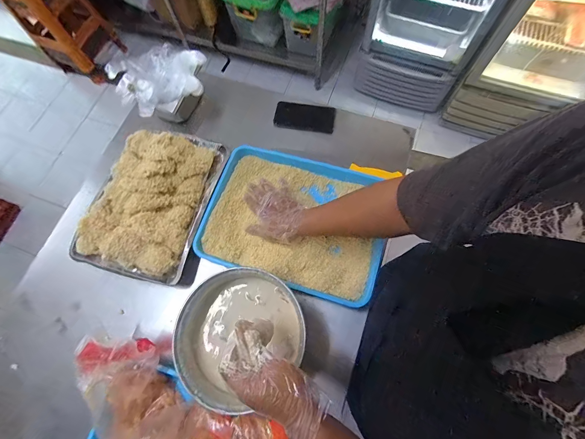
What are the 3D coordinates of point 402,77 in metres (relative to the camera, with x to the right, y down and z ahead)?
(0.611, -0.787, 1.529)

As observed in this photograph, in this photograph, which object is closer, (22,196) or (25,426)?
(25,426)

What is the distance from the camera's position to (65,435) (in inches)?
23.09

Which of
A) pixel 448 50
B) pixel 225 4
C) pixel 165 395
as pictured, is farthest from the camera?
pixel 225 4

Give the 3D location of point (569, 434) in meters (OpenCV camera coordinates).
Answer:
(0.153, 0.118, 0.150)

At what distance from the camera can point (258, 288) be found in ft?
1.87

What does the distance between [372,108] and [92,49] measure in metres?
1.85

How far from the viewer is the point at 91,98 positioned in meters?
1.78

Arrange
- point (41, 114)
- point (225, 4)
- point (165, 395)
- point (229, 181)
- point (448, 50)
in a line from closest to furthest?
point (165, 395) < point (229, 181) < point (448, 50) < point (225, 4) < point (41, 114)

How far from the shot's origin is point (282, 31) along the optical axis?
5.165 feet

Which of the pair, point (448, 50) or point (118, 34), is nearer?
point (448, 50)

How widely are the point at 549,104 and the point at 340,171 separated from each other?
1.41 metres

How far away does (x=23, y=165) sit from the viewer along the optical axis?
68.21 inches

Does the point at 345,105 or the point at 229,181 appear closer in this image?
the point at 229,181

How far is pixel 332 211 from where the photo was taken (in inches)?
20.62

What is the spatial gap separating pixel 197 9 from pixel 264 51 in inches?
17.59

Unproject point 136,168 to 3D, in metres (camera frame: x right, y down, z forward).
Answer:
(-0.364, -0.119, 0.642)

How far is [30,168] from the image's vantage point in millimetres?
1722

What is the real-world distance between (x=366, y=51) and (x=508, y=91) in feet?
2.46

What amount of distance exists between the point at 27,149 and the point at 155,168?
1.74 metres

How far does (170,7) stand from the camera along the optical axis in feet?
5.22

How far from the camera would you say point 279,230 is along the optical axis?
59.5 centimetres

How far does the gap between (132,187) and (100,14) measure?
1.83m
